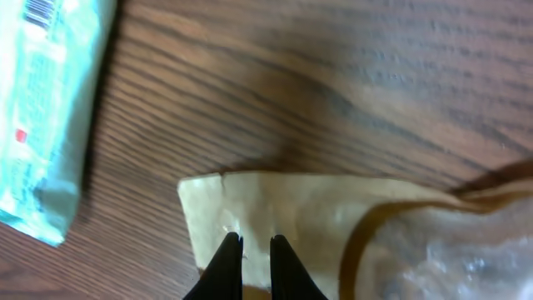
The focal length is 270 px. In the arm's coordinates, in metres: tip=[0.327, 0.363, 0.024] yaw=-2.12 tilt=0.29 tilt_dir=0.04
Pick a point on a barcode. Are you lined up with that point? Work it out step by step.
Barcode: pixel (45, 17)
Spot straight below the gripper: (274, 214)
Error right in the picture ~ -0.084 m
Error up in the picture ~ 0.082 m
Picture right, in the arm's axes = (cos(yaw), sin(yaw)) = (cos(-2.12), sin(-2.12)) = (-0.522, -0.853)
Picture up, in the arm's axes = (-sin(yaw), cos(yaw)) = (0.853, -0.522)
Move = error right * picture right + error up * picture up = -0.084 * (-0.522, -0.853) + 0.082 * (0.853, -0.522) = (0.114, 0.029) m
Goal = tip + move = (0.327, 0.363) + (0.114, 0.029) = (0.441, 0.392) m
Length of the move = sqrt(0.114**2 + 0.029**2) = 0.118 m
Lined up (within 0.02 m)? 0.118 >= 0.02, so no
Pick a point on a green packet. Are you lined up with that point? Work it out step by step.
Green packet: pixel (54, 30)
Spot straight below the gripper: (274, 214)
Error right in the picture ~ -0.081 m
Error up in the picture ~ 0.077 m
Picture right, in the arm's axes = (cos(yaw), sin(yaw)) = (cos(-2.12), sin(-2.12)) = (-0.522, -0.853)
Picture up, in the arm's axes = (-sin(yaw), cos(yaw)) = (0.853, -0.522)
Move = error right * picture right + error up * picture up = -0.081 * (-0.522, -0.853) + 0.077 * (0.853, -0.522) = (0.108, 0.029) m
Goal = tip + move = (0.327, 0.363) + (0.108, 0.029) = (0.435, 0.392) m
Length of the move = sqrt(0.108**2 + 0.029**2) = 0.112 m
Lined up (within 0.02 m)? 0.112 >= 0.02, so no
